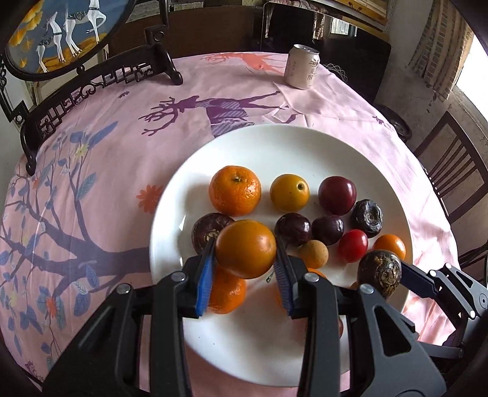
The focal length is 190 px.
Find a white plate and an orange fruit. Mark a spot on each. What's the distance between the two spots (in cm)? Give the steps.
White plate: pixel (255, 344), depth ~ 11.2 cm
Orange fruit: pixel (234, 189), depth ~ 14.9 cm
Gap across the image ~ 12.2 cm
Depth gap = 14.9 - 11.2 = 3.7 cm
Total distance = sqrt(gap across the image**2 + depth gap**2) = sqrt(12.2**2 + 3.7**2) = 12.7 cm
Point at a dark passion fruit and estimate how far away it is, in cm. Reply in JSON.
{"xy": [366, 215], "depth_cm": 15.8}
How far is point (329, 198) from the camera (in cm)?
16.0
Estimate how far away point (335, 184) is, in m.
0.157
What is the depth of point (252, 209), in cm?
16.2
